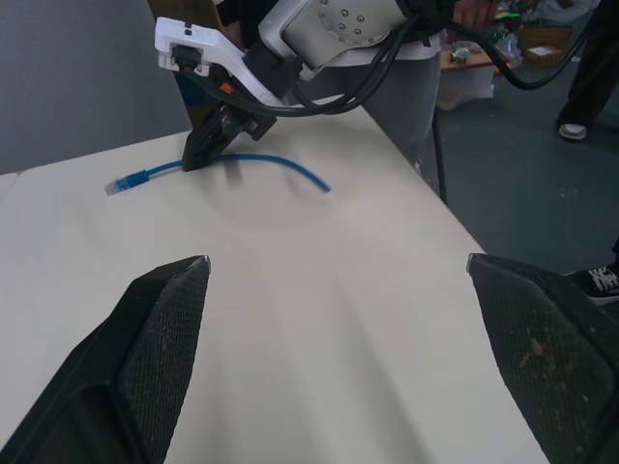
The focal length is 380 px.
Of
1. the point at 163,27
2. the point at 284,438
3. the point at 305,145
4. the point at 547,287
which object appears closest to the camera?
the point at 547,287

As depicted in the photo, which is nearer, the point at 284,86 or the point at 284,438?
the point at 284,438

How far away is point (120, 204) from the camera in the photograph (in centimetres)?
33.9

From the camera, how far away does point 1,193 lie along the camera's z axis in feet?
1.267

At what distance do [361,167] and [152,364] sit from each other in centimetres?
29.8

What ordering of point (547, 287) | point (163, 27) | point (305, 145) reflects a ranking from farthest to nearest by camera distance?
point (305, 145) → point (163, 27) → point (547, 287)

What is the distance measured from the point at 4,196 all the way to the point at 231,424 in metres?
0.360

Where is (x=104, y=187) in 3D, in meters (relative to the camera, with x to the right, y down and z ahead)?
(-0.196, -0.045, 0.363)

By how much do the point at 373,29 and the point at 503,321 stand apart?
9.95 inches

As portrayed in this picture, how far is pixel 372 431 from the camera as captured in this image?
0.174 meters

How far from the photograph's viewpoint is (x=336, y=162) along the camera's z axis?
1.165 ft

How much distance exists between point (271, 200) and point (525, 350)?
0.262m

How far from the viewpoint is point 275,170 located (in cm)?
35.3

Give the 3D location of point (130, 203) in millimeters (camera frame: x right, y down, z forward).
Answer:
(-160, -27, 339)

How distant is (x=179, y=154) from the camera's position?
39.7 centimetres

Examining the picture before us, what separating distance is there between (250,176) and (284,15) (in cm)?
13.5

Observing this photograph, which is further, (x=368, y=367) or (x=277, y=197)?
(x=277, y=197)

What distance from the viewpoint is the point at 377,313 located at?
222mm

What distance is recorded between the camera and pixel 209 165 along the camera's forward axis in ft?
1.218

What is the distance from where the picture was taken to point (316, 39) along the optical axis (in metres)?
0.287

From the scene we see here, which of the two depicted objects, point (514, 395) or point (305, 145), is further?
point (305, 145)

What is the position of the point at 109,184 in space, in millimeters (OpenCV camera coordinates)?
(-193, -48, 366)

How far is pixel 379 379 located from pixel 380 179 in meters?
0.184
